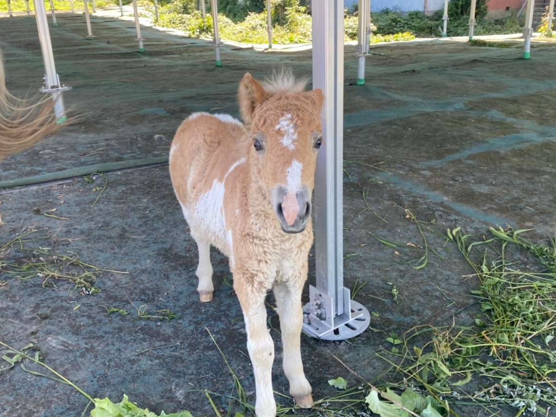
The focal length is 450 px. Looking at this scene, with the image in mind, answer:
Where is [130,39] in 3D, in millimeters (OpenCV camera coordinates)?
(-6105, -7005, 18320)

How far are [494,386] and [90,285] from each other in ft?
7.59

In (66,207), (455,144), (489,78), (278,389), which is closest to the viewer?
(278,389)

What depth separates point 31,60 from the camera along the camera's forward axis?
1291 centimetres

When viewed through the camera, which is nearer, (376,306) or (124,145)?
(376,306)

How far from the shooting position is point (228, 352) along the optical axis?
89.6 inches

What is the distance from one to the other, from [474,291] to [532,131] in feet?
12.7

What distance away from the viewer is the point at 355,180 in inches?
169

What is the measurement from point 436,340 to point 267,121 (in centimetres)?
147

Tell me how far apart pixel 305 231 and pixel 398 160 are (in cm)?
315

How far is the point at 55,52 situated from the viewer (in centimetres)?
1465

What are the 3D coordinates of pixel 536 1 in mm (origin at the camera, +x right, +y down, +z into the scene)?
(12951, -10356, 21638)

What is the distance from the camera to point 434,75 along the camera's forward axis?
9220 mm

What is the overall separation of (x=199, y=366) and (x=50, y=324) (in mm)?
928

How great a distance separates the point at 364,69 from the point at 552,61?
5119 mm

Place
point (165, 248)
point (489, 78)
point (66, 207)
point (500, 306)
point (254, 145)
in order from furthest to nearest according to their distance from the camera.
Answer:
point (489, 78), point (66, 207), point (165, 248), point (500, 306), point (254, 145)

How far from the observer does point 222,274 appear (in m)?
2.98

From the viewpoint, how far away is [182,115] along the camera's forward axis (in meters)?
6.58

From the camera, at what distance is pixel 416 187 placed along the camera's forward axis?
13.4 ft

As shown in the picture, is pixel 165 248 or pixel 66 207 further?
pixel 66 207

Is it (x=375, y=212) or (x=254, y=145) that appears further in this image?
(x=375, y=212)

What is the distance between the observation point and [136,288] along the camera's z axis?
2820mm

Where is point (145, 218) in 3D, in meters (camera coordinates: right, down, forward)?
(-1.07, 0.08, 3.66)
